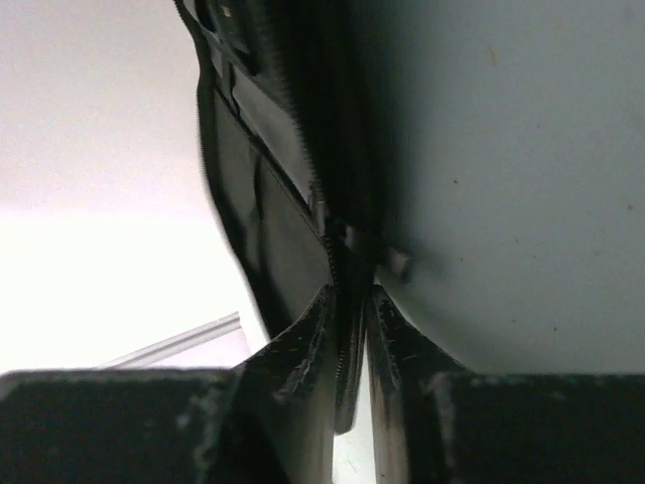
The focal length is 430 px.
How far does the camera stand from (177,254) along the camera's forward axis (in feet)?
1.980

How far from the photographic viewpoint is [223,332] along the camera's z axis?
0.961 m

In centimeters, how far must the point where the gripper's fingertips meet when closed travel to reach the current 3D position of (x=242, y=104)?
10.4

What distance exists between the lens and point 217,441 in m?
0.033

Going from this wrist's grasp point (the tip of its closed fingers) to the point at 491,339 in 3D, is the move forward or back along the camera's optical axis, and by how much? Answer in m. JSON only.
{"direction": "back", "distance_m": 0.046}

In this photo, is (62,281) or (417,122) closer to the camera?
(417,122)

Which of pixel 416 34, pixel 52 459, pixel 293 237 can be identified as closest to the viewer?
pixel 52 459

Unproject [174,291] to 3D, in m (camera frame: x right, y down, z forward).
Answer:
(-0.236, 0.080, 0.715)

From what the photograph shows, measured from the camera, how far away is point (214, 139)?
262 millimetres

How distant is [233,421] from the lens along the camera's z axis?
0.120ft

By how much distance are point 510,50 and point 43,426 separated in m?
0.078

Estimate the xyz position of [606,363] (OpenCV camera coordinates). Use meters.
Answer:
(0.051, 0.022, 0.073)

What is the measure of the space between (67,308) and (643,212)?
0.663 m

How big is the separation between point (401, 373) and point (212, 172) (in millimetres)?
227

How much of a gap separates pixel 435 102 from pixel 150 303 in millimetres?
702

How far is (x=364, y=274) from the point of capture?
129 millimetres

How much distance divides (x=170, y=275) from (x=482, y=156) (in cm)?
62.8

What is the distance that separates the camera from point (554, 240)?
0.075m

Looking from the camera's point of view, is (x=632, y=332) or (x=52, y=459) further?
(x=632, y=332)

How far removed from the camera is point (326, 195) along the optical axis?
12.2 cm

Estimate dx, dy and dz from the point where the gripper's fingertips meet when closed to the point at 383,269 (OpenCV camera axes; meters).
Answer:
(0.009, -0.009, -0.009)

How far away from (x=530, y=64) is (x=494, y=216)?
3.0cm

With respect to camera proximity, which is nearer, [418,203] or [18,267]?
[418,203]

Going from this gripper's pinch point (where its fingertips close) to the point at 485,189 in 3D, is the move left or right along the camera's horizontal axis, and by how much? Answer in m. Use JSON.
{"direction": "right", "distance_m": 0.022}

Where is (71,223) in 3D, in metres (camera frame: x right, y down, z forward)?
(-0.245, -0.018, 0.441)

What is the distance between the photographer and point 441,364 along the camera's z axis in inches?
3.15

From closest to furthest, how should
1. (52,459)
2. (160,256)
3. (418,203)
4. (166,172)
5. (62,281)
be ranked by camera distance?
1. (52,459)
2. (418,203)
3. (166,172)
4. (62,281)
5. (160,256)
